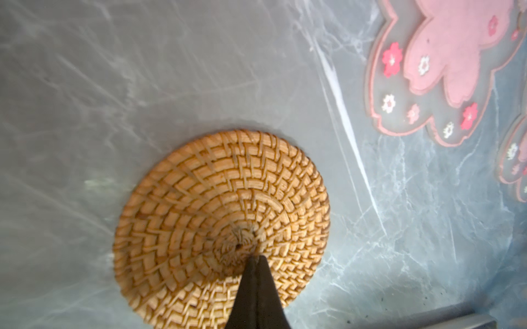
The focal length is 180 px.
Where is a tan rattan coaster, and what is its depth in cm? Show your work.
Position in the image: (222, 227)
Edge pixels: (114, 266), (326, 192)
Span in pixels = √((326 − 114)² + (266 − 192)²) = 225 px
Real span ≈ 10.6 cm
Depth = focal length × real span / span in pixels = 180 × 10.6 / 225 = 8.5 cm
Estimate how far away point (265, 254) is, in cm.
9.5
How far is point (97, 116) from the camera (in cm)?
6.6
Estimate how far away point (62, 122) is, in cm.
6.3
